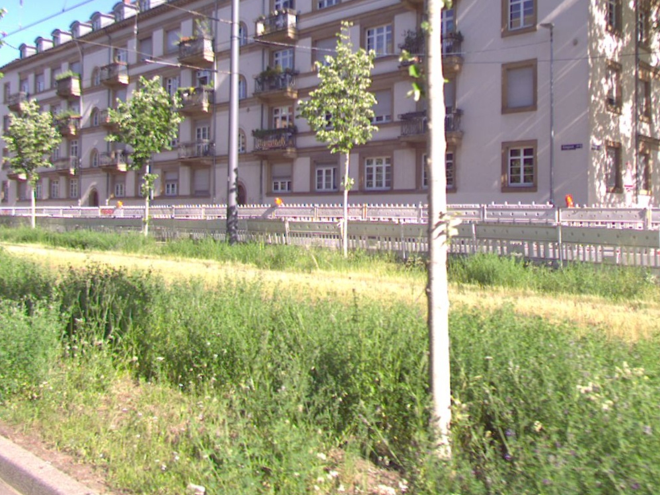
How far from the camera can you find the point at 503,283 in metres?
12.3

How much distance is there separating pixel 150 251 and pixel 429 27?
775 inches

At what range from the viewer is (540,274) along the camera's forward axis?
479 inches

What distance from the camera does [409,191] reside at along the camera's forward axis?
99.1 feet

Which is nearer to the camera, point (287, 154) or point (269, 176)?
point (287, 154)

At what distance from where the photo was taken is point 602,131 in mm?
24887

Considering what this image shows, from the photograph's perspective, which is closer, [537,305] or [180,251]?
[537,305]

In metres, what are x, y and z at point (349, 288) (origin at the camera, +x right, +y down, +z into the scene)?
(0.40, 0.76, 12.86)

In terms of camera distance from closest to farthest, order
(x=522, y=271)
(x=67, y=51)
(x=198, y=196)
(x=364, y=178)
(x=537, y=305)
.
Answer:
(x=537, y=305) → (x=522, y=271) → (x=364, y=178) → (x=198, y=196) → (x=67, y=51)

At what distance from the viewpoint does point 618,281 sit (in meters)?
11.0

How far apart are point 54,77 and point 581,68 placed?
4895 cm

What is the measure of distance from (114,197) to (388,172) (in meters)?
27.1

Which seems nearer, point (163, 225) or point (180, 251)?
point (180, 251)

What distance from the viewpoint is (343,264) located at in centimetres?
1639

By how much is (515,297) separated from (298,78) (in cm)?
2665

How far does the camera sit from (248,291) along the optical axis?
460 inches

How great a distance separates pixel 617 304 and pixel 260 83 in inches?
1156

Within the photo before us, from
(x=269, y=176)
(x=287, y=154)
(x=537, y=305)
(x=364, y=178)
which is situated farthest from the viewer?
(x=269, y=176)

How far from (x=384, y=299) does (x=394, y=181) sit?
2029 cm

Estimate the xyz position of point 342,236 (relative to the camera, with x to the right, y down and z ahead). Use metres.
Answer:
(0.36, -0.30, 18.36)

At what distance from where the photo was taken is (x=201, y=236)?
75.9 ft

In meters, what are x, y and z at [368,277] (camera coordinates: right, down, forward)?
(0.86, 0.62, 14.24)

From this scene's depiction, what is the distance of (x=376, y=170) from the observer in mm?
31944
